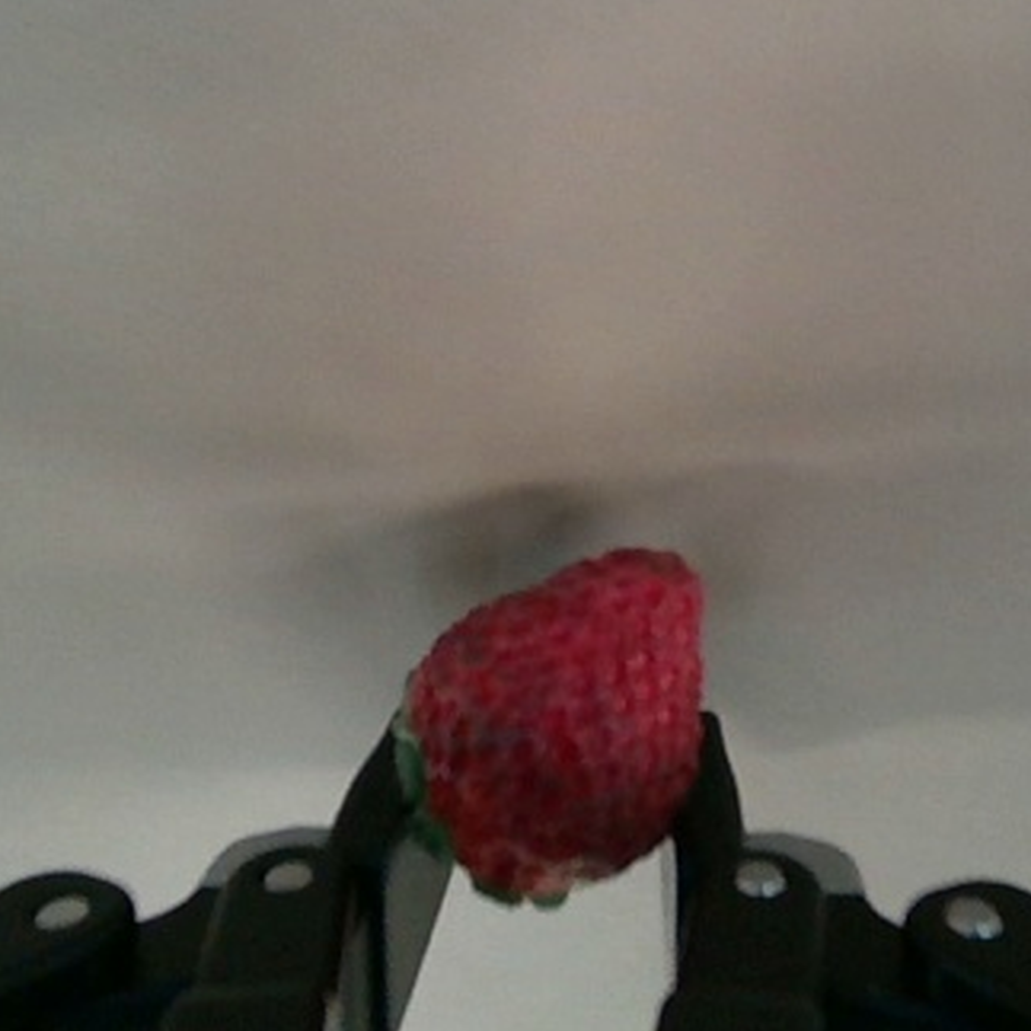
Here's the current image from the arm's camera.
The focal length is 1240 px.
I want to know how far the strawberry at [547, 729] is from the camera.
Approximately 12.9 cm.

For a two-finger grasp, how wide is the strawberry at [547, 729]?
About 3.4 cm across.

